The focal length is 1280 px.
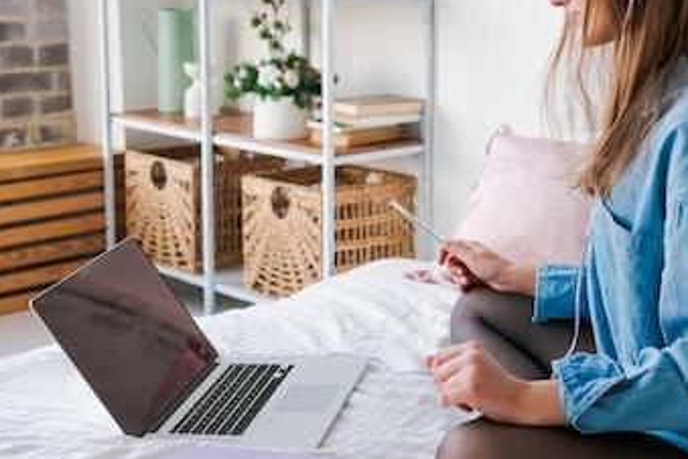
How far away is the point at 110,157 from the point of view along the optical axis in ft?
13.7

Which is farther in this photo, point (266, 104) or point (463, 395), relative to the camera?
point (266, 104)

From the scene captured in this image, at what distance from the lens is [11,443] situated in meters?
1.80

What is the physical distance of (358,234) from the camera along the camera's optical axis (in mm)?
3522

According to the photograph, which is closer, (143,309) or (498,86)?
(143,309)

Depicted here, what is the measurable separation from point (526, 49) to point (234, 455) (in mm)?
1839

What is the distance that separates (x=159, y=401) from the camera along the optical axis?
6.42 ft

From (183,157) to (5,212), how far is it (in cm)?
62

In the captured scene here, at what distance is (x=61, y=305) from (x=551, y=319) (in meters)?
0.75

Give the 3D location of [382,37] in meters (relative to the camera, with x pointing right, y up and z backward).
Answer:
(0.11, 0.56, -3.71)

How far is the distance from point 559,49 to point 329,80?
1626 millimetres

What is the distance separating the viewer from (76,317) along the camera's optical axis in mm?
1912

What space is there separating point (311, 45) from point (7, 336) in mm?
1272

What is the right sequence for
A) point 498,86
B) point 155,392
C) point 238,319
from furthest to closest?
point 498,86
point 238,319
point 155,392

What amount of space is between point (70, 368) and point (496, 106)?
1.60 meters

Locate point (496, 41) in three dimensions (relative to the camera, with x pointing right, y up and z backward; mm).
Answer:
(404, 498, -3366)

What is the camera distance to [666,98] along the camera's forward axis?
1.54m

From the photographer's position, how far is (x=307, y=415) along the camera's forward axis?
1.91m

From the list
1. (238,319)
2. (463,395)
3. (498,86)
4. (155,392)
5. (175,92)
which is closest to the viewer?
(463,395)

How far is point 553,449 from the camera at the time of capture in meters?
1.53

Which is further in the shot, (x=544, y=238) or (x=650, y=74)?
(x=544, y=238)

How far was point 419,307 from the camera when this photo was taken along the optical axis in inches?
96.5

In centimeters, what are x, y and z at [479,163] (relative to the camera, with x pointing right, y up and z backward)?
(37, 18, -349)
